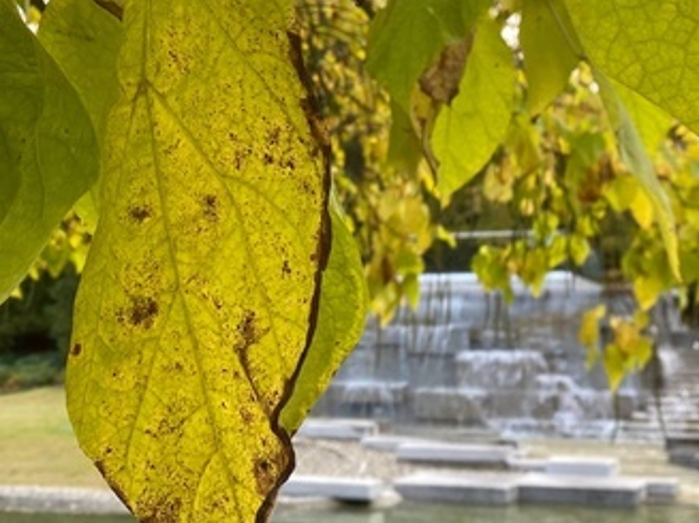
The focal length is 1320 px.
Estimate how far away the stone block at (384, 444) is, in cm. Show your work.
Endpoints: (362, 439), (412, 443)
Actual span ≈ 31.8 cm
Apparent span = sqrt((412 - 362)^2 + (443 - 439)^2) = 50 px
Distance = focal length * actual span / apparent span = 1320 * 31.8 / 50 = 839.5 cm
